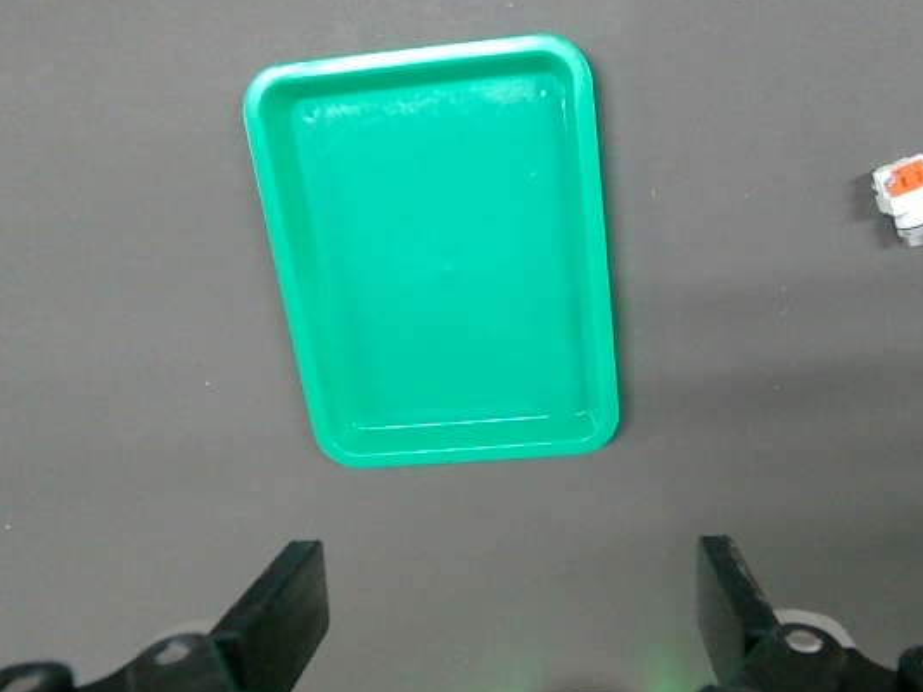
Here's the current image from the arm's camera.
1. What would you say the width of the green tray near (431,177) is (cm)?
26.5
